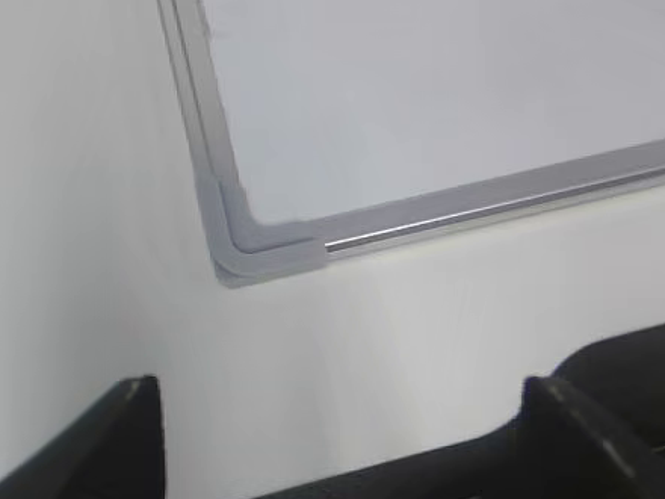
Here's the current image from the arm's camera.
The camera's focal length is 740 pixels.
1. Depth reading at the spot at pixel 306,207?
31.0 centimeters
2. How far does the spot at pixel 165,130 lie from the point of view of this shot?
31.9 centimeters
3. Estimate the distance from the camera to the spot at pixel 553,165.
31.8 centimeters
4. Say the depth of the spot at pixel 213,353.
29.4 centimeters
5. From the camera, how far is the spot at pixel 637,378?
29.9 centimeters
